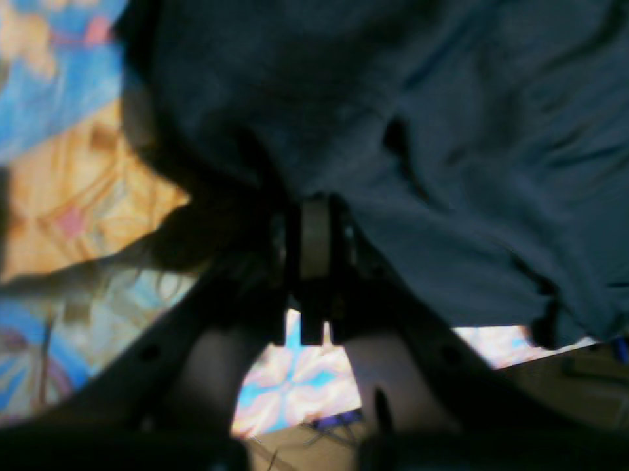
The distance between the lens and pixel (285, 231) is 98 mm.
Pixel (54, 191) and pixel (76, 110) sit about 24 mm from each other.
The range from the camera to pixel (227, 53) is 113 mm.
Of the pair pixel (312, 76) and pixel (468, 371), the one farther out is pixel (312, 76).
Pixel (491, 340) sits 267 mm from the camera.
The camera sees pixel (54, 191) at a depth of 100 mm.
